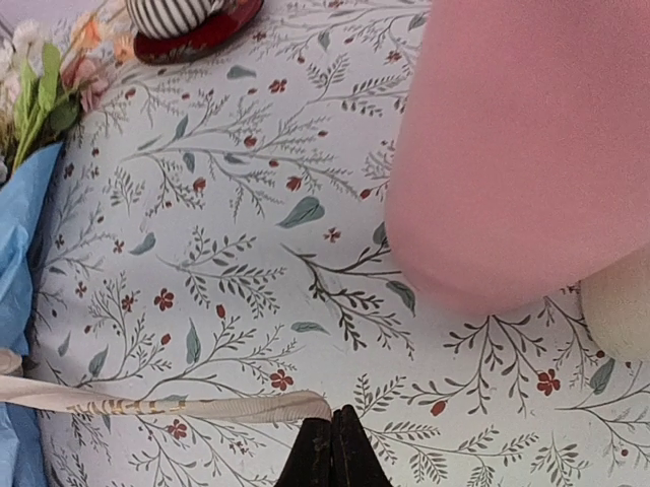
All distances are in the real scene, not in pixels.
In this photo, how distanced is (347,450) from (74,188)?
0.35 meters

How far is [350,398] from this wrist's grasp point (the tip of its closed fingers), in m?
0.12

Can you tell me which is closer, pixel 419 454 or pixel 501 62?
pixel 501 62

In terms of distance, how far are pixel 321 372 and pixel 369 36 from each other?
294 mm

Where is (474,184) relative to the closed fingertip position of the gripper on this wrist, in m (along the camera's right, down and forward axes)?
(0.045, -0.070, 0.007)

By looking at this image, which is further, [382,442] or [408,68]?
[408,68]

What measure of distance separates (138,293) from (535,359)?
290 millimetres

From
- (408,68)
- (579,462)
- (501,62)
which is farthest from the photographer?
(408,68)

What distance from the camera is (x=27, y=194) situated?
237 mm

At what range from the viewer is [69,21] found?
40.6cm

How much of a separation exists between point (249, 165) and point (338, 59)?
5.10 inches

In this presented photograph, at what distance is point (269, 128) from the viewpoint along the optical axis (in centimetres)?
26.7

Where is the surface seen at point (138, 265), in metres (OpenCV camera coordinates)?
(-0.148, 0.019, 0.245)

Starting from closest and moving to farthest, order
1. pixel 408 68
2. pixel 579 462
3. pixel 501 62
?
pixel 501 62, pixel 579 462, pixel 408 68

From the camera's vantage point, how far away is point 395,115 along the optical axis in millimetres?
258

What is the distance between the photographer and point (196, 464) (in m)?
0.20

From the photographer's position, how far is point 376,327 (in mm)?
213

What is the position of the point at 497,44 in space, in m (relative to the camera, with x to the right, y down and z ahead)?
(0.037, -0.043, 0.060)

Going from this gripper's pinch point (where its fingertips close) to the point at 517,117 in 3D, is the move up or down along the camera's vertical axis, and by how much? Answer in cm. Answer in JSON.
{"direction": "up", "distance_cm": 8.1}

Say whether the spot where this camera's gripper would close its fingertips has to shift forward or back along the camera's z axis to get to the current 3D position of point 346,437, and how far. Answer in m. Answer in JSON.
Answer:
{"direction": "back", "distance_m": 0.021}

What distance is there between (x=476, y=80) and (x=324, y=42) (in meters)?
0.27

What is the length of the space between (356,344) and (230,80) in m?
0.25

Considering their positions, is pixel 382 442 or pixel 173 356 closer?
pixel 382 442

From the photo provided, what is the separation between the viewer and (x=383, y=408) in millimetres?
197

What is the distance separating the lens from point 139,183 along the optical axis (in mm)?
268

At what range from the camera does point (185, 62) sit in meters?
0.31

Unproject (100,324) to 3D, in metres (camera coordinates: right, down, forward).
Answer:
(-0.184, 0.068, 0.234)
